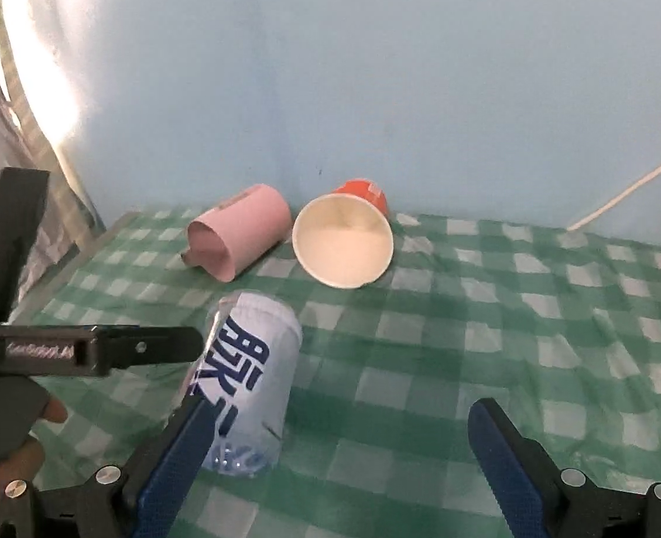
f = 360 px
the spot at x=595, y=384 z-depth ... 196 millimetres
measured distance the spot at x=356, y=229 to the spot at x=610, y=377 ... 257 millimetres
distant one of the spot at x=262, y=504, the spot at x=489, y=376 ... the spot at x=489, y=376
